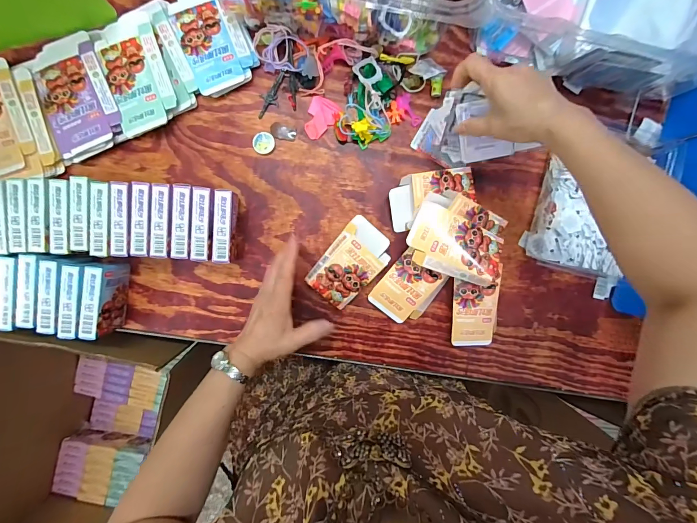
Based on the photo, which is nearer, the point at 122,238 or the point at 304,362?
the point at 122,238

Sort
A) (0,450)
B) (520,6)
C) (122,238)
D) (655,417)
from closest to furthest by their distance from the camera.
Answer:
(655,417) < (122,238) < (520,6) < (0,450)

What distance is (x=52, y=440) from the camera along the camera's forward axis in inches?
31.29

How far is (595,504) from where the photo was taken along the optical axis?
0.630 feet

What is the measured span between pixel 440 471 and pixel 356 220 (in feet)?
1.06

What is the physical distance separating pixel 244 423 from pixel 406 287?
32.1 cm

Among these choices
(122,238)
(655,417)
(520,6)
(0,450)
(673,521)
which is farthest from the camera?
(0,450)

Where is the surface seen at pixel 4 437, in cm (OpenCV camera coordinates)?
(-61.8, 31.7, 61.9)

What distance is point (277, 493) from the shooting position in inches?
9.74

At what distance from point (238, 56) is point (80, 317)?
15.80 inches

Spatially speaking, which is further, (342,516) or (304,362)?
(304,362)

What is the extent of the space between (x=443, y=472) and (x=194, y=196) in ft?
1.30

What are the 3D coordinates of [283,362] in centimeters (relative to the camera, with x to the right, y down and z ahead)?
(-10.5, 16.3, 55.9)

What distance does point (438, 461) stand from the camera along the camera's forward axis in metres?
0.24

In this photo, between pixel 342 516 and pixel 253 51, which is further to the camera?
pixel 253 51

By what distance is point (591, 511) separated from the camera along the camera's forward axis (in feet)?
0.63

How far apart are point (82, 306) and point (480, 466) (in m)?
0.48

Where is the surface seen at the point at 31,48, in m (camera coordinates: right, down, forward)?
(-0.450, -0.302, 0.489)

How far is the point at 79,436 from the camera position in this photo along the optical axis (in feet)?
2.86

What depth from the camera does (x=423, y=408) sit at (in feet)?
0.95

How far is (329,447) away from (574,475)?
159 millimetres

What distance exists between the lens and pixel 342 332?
1.687 feet

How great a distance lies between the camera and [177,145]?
491 mm
